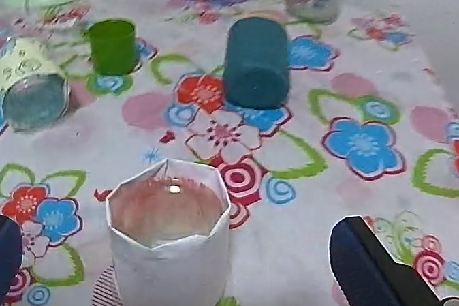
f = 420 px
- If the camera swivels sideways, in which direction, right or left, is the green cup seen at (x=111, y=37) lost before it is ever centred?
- right
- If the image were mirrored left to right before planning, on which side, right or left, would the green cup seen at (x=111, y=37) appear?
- right
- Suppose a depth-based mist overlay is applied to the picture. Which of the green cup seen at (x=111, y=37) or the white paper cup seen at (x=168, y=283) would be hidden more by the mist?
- the green cup
